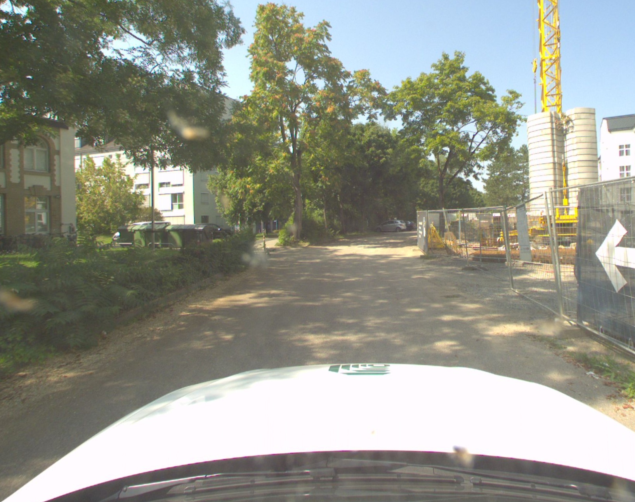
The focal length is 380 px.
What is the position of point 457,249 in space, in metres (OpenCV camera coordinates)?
(6.88, -0.09, 17.76)

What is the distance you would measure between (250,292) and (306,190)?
17.8 m

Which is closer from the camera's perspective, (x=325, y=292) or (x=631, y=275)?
(x=631, y=275)

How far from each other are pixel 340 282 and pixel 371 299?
221 cm

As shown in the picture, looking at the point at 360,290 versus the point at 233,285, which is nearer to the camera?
the point at 360,290

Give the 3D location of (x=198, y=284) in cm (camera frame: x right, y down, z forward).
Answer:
(-267, 74, 908)

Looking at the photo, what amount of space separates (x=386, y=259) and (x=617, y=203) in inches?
448

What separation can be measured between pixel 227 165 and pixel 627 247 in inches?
448

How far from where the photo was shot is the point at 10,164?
72.7 ft

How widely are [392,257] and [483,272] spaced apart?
203 inches

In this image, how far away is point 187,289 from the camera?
8484mm

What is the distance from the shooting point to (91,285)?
16.8 feet

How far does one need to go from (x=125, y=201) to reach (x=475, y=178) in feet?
110

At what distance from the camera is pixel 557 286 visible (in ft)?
17.0

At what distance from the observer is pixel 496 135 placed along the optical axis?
781 inches

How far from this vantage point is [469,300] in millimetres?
7418

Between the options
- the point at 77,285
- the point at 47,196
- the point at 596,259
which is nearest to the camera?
the point at 596,259

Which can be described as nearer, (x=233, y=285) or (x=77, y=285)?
(x=77, y=285)

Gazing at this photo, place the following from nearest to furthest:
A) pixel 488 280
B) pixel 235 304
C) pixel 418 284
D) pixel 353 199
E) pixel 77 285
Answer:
pixel 77 285
pixel 235 304
pixel 418 284
pixel 488 280
pixel 353 199

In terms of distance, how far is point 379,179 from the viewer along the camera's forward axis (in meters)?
33.4

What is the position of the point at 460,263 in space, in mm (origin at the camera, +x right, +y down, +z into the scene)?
(5270, 453, 13369)

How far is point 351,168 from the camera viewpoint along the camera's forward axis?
2678cm

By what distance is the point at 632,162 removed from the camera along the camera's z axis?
61.3 metres
